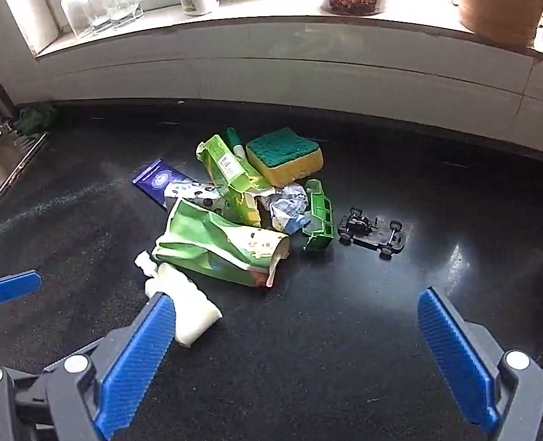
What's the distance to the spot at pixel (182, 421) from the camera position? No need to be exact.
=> 26cm
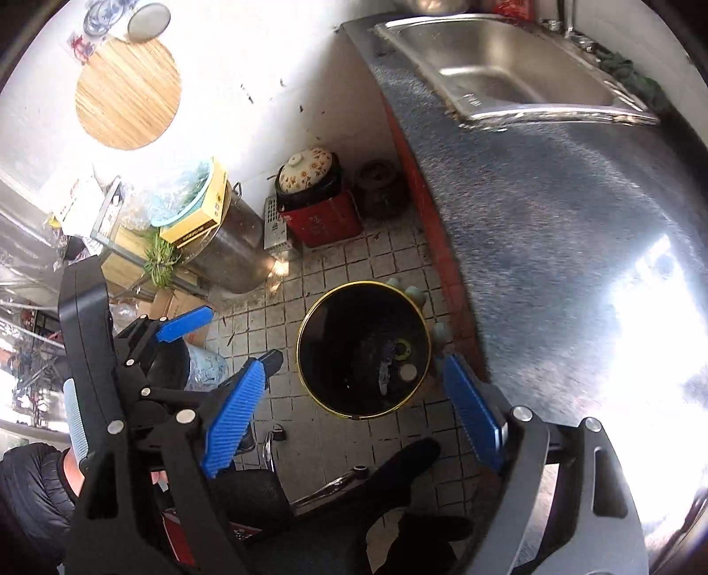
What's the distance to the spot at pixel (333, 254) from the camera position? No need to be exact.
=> 114cm
